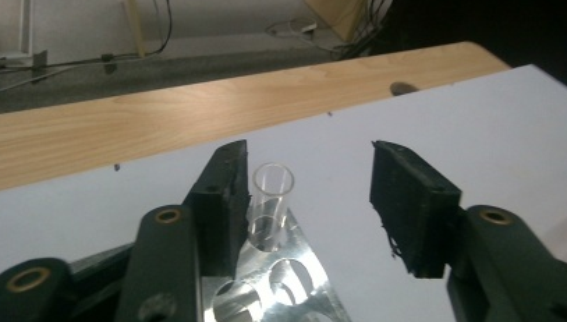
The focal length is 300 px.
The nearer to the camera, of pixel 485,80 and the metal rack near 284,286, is the metal rack near 284,286.
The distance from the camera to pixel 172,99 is 31.1 cm.
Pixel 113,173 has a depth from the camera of 22.2 cm.
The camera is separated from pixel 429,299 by 20.8 cm.
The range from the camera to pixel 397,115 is 33.3 cm.
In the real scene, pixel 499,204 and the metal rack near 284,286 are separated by 25.1 cm, point to point.
